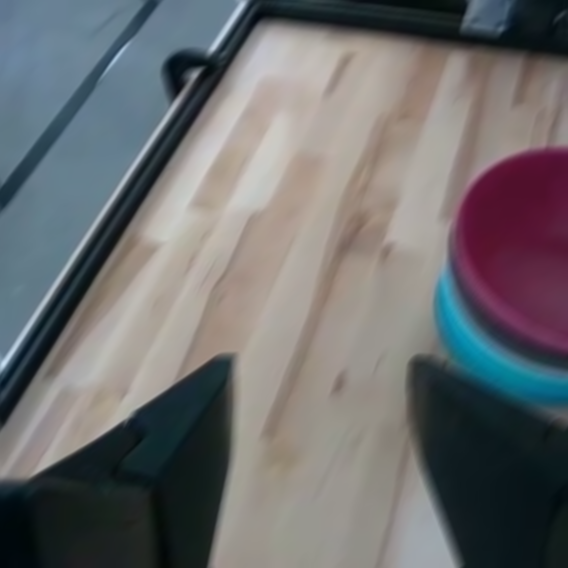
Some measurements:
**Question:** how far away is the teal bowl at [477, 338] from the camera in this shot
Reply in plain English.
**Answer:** The distance between the camera and the teal bowl at [477, 338] comes out to 13.2 inches.

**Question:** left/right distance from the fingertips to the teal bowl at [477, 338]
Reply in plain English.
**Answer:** The TCP must translate sideways to align with the teal bowl at [477, 338], by 4.8 inches to the right.

